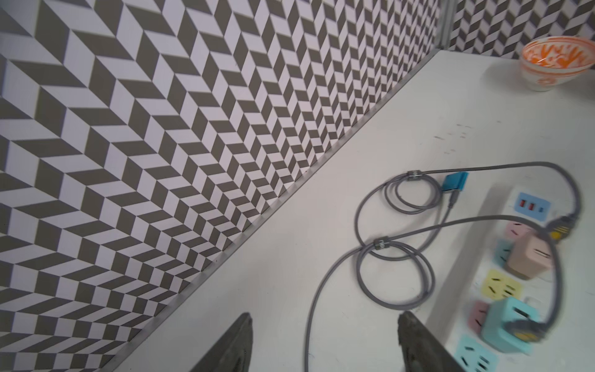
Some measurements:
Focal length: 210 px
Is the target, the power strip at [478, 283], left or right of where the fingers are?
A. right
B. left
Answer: A. right
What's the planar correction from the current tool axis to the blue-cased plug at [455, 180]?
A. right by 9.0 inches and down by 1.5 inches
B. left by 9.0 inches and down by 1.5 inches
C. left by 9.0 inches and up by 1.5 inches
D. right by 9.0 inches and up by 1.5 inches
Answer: A. right by 9.0 inches and down by 1.5 inches
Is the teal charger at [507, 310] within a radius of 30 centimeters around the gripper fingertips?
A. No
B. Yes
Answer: B. Yes
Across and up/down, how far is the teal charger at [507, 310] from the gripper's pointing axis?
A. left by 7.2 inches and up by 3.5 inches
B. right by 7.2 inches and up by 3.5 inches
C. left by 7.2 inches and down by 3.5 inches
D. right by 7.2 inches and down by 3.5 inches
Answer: D. right by 7.2 inches and down by 3.5 inches
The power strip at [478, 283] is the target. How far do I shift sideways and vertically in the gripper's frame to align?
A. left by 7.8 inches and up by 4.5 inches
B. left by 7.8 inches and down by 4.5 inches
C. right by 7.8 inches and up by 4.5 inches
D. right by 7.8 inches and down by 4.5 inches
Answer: D. right by 7.8 inches and down by 4.5 inches
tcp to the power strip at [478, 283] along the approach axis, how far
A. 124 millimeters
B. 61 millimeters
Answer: A. 124 millimeters
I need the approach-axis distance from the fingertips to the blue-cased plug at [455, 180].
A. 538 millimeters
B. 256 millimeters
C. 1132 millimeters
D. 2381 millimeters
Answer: B. 256 millimeters
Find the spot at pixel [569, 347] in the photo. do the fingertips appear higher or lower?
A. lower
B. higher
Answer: B. higher
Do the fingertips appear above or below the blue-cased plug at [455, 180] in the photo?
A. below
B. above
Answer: A. below
